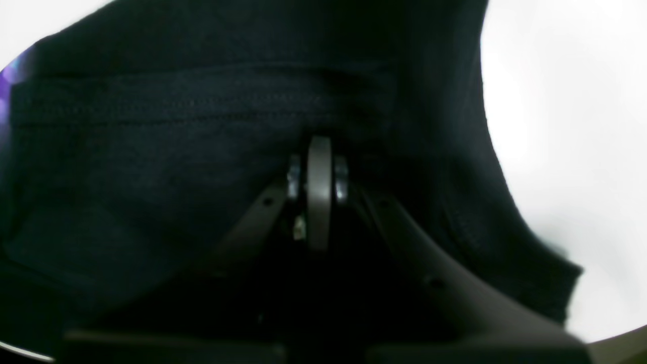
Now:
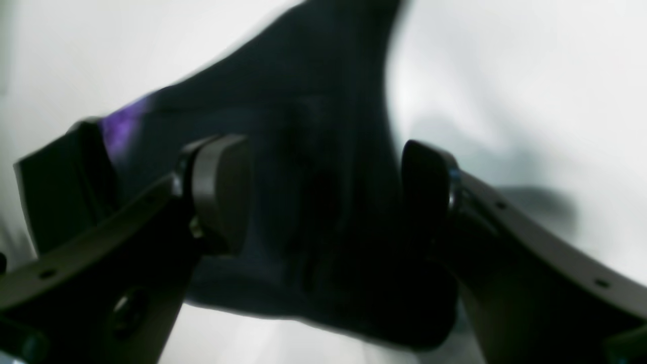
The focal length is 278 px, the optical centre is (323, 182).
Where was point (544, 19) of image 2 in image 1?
out of view
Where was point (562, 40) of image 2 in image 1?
out of view
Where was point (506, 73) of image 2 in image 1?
out of view
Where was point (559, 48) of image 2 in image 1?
out of view
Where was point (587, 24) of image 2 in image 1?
out of view
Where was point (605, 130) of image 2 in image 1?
out of view
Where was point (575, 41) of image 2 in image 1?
out of view
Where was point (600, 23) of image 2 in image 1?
out of view
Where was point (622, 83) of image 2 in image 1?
out of view
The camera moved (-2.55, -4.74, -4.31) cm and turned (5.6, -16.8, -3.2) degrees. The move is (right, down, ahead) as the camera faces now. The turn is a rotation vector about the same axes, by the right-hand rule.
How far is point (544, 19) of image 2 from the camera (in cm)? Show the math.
Match in image 1: out of view, so can't triangulate
Estimated depth ≈ 12.5 cm
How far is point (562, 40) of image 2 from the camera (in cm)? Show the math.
Match in image 1: out of view, so can't triangulate
Estimated depth ≈ 12.3 cm
